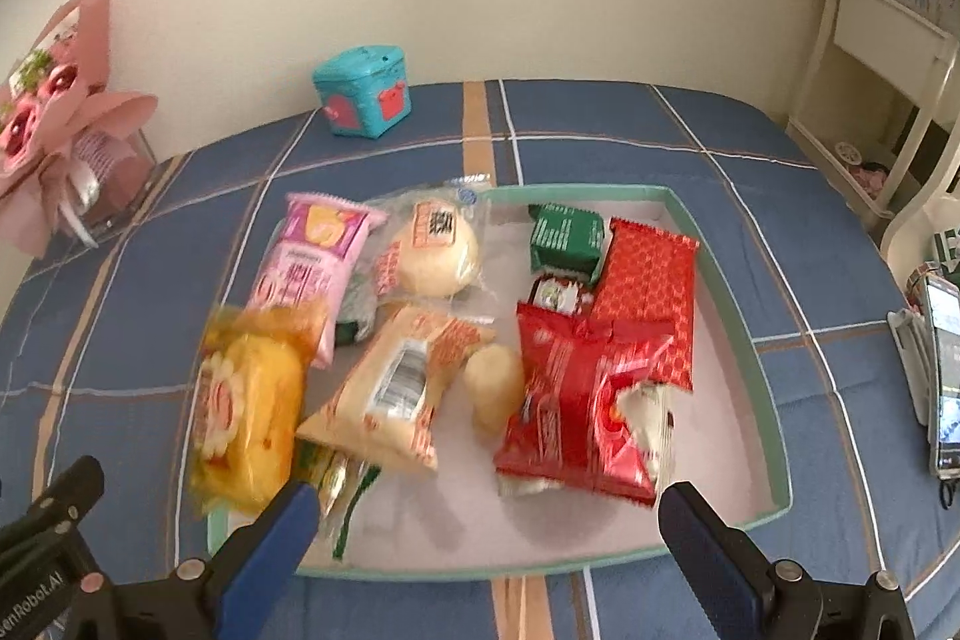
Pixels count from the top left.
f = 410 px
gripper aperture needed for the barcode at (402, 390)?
0.017 m.
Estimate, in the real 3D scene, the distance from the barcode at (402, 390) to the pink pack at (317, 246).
0.095 m.
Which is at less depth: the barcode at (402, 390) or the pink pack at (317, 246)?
The barcode.
